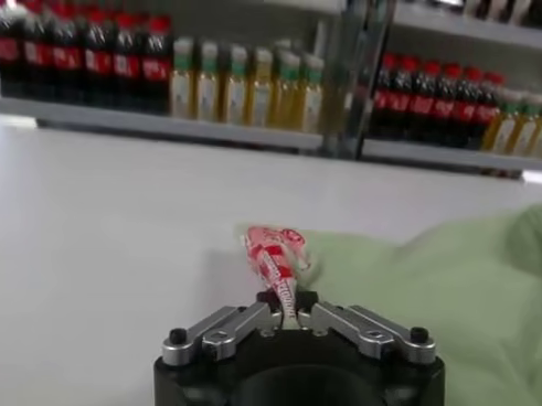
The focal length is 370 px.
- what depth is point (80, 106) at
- It's about 928 millimeters away.
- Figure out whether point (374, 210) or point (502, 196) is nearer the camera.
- Point (374, 210) is closest.
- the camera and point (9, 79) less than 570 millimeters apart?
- no
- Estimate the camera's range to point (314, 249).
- It's about 315 millimeters away.
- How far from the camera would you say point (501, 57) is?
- Maybe 1400 millimeters.
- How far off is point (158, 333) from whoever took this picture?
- Roughly 211 millimeters.
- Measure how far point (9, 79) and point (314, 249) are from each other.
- I'd say 982 millimeters.
